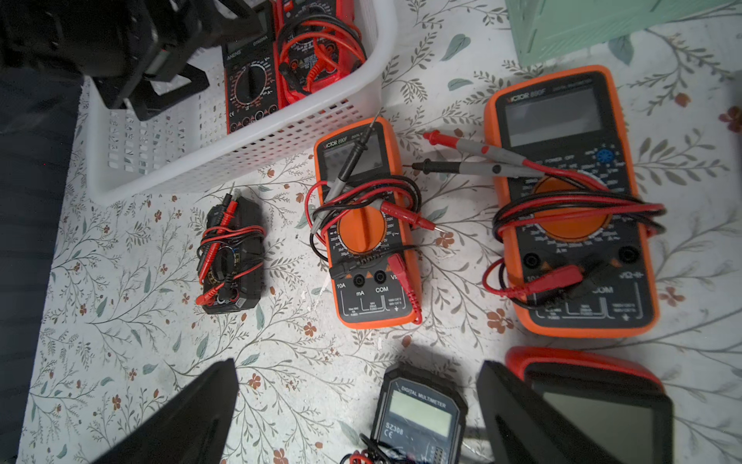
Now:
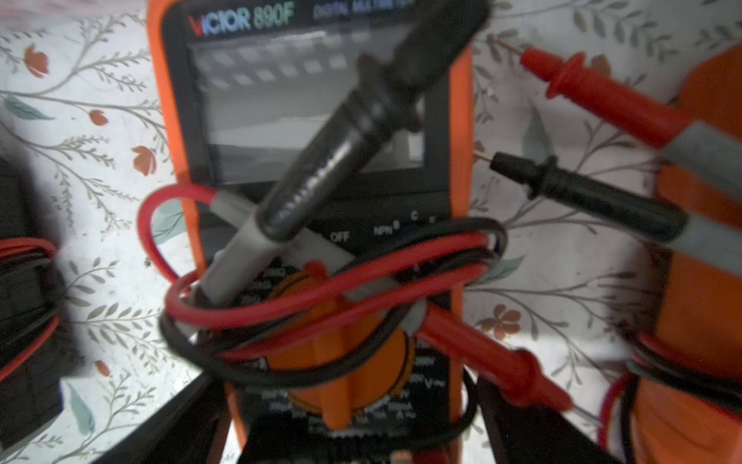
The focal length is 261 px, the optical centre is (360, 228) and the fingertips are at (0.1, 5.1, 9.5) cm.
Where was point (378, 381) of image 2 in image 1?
[376, 237]
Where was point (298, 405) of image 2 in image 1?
[350, 252]
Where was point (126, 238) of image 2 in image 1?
[290, 228]
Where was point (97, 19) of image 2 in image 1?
[291, 156]
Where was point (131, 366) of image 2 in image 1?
[284, 287]
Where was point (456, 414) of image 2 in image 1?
[402, 243]
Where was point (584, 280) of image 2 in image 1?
[477, 212]
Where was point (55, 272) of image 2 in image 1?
[262, 247]
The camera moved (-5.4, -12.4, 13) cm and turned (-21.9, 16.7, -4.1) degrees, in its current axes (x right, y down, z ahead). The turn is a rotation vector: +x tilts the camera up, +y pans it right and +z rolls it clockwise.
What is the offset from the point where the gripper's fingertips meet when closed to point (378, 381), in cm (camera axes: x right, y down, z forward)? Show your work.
In image 1: (376, 237)
Lens distortion: small
Corrected for the turn = (376, 237) rotated by (21.9, -16.7, 4.1) degrees = (300, 130)
Parallax in y = 130 - 381 = -251 px
Pixels from centre = 130 - 228 = -98 px
Depth = (focal length * move down - pixels from centre * move ahead) / parallax = (261 * (-12.4) - (-98) * 13) / (-251) = (-3236.4 - (-1274)) / (-251) = -1962.4 / (-251) = 7.8 cm
Right of the camera ~ 0.5 cm
Down from the camera ~ 4.3 cm
From the fingertips = (right, down, depth) - fingertips = (0.5, 4.3, 7.8) - (0.1, 5.1, 9.5) = (0.4, -0.8, -1.7) cm
Between the fingers? maybe
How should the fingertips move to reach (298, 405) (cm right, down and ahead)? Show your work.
In image 1: (350, 252)
Lens distortion: small
Corrected for the turn = (350, 252) rotated by (21.9, -16.7, 4.1) degrees = (270, 144)
Parallax in y = 144 - 405 = -261 px
Pixels from centre = 144 - 228 = -84 px
Depth = (focal length * move down - pixels from centre * move ahead) / parallax = (261 * (-12.4) - (-84) * 13) / (-261) = (-3236.4 - (-1092)) / (-261) = -2144.4 / (-261) = 8.2 cm
Right of the camera ~ -2.0 cm
Down from the camera ~ 5.2 cm
From the fingertips = (right, down, depth) - fingertips = (-2.0, 5.2, 8.2) - (0.1, 5.1, 9.5) = (-2.1, 0.1, -1.3) cm
Between the fingers? maybe
